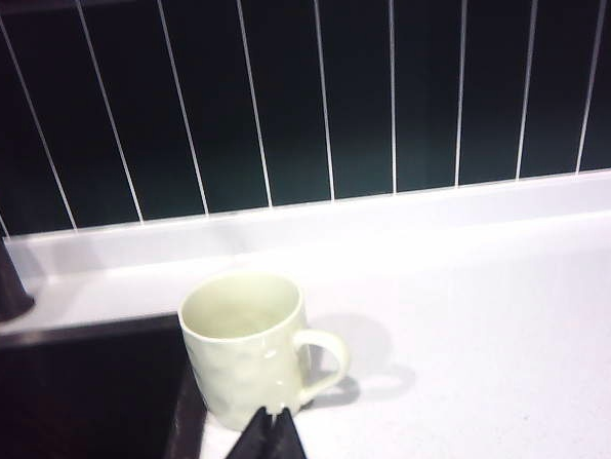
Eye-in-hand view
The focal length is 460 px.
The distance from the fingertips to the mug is 8.8 inches.
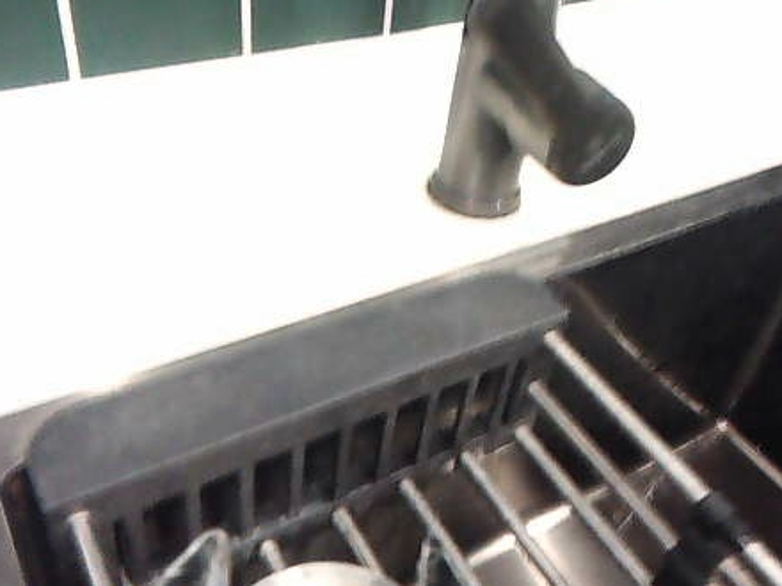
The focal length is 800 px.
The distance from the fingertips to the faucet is 9.7 inches.
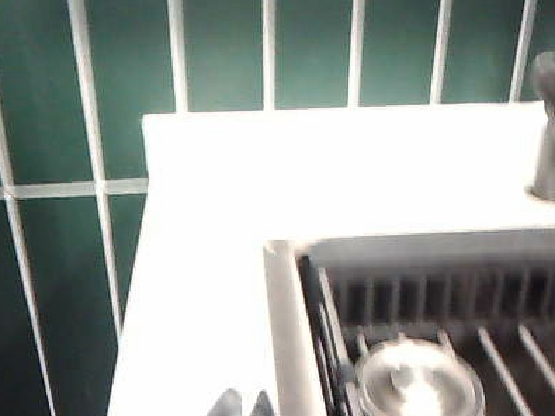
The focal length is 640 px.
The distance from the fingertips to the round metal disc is 13.7 inches.
